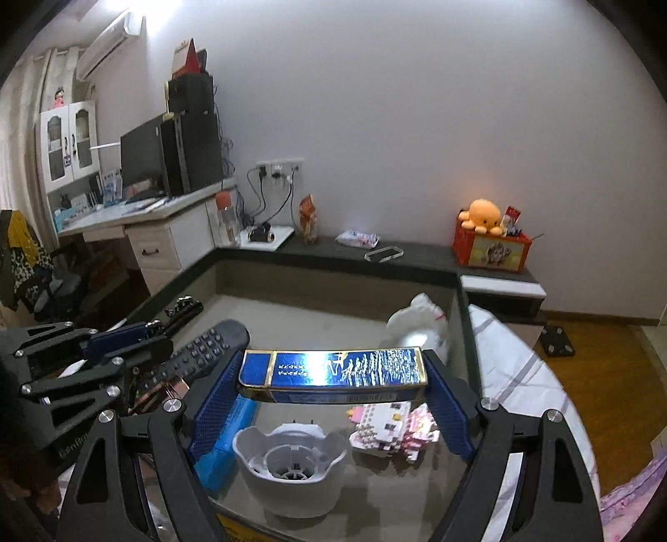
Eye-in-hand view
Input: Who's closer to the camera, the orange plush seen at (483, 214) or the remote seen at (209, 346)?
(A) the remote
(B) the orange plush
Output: A
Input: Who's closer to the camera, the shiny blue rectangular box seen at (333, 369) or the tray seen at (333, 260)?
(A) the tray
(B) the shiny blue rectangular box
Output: B
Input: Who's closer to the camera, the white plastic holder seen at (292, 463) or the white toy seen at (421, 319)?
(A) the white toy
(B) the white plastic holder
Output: B
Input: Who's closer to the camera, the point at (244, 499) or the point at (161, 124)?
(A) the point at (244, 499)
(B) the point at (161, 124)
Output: A
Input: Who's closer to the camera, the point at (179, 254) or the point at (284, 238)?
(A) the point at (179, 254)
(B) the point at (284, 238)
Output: A
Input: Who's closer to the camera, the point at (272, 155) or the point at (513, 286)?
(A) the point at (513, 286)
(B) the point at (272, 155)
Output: A
